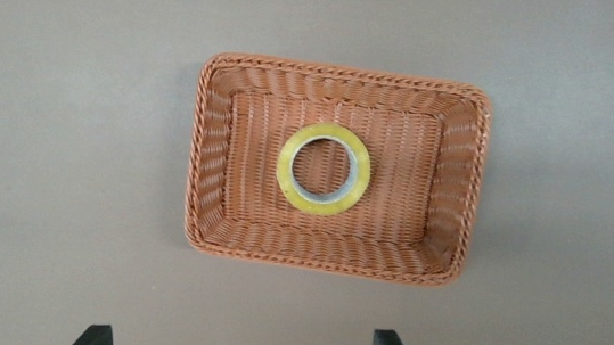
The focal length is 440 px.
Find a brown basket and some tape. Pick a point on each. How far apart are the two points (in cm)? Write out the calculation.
Brown basket: pixel (423, 128), depth ≈ 56.8 cm
Tape: pixel (314, 204), depth ≈ 53.9 cm
Difference in the image plane ≈ 17.3 cm
Depth difference = 56.8 - 53.9 = 2.9 cm
Distance = √(difference in the image plane² + depth difference²) = √(17.3² + 2.9²) = 17.5 cm
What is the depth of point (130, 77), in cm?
58.9
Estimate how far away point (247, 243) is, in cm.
56.7
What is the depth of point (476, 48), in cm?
55.8
